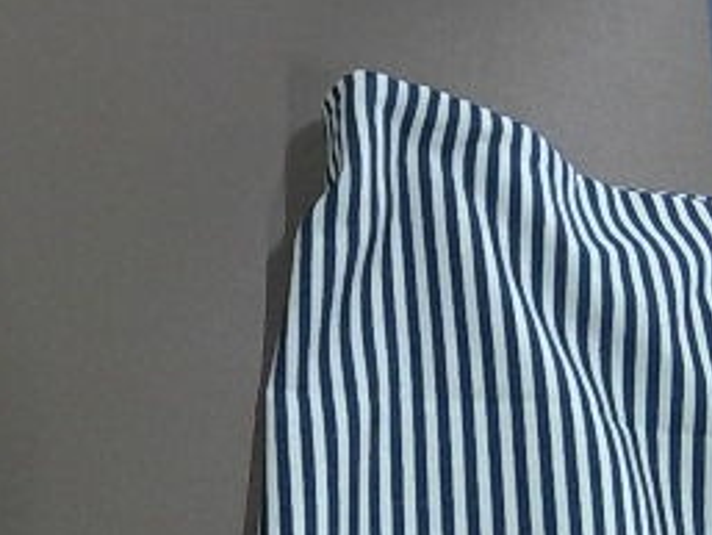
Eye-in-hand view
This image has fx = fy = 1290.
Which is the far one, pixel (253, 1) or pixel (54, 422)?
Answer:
Pixel (253, 1).
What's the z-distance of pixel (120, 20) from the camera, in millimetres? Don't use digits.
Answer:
Three hundred sixty-one millimetres.
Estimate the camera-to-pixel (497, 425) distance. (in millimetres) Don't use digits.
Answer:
Three hundred thirty-five millimetres.
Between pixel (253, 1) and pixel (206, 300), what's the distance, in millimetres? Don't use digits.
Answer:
Ninety-five millimetres.
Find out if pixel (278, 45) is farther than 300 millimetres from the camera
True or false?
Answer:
True.
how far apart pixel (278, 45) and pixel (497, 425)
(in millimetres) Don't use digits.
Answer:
One hundred twenty-five millimetres.
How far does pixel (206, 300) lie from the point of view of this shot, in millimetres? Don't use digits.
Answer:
Three hundred thirty-six millimetres.
